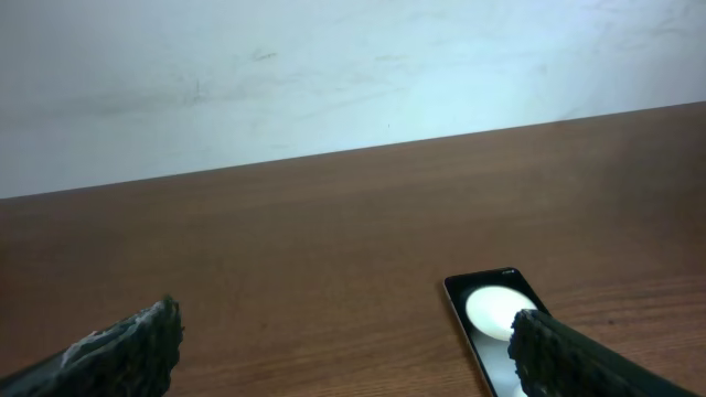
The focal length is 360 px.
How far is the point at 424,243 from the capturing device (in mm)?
386

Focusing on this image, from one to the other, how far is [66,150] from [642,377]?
28.44 inches

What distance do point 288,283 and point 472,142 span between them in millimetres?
401

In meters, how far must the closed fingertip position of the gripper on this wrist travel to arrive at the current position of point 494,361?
0.208

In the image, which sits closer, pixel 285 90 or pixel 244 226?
pixel 244 226

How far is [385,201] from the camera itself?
46.8 cm

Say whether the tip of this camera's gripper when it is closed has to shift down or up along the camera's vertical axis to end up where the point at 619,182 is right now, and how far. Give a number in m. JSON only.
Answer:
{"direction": "up", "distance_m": 0.055}

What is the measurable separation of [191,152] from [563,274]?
1.802 ft

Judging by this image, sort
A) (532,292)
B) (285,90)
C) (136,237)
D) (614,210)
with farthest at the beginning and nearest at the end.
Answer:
(285,90)
(136,237)
(614,210)
(532,292)

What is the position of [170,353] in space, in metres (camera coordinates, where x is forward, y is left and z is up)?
(0.090, 0.047, -0.039)

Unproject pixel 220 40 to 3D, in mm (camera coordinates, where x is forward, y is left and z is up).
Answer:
(512, 192, 229)

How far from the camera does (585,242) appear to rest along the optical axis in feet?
1.187

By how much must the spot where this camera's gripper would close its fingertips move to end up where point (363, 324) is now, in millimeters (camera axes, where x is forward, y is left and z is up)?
(206, -9, -72)

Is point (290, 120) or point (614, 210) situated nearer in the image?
point (614, 210)

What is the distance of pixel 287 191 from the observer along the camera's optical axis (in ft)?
1.701

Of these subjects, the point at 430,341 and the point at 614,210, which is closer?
the point at 430,341

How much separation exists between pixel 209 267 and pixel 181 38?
337 mm

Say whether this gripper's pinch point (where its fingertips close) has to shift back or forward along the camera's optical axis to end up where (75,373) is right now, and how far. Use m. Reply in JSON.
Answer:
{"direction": "back", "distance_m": 0.034}

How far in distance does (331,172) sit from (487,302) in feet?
1.052

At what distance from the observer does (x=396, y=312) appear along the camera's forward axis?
31.0 cm

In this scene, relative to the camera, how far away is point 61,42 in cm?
49.1

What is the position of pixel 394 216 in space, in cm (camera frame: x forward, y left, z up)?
(43.6, -4.9, -2.1)

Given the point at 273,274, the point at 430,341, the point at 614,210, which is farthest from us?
the point at 614,210

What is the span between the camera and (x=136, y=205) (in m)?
0.529

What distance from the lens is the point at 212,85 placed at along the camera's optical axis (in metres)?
0.541

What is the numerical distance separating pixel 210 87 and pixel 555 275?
1.695ft

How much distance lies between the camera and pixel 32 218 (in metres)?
0.524
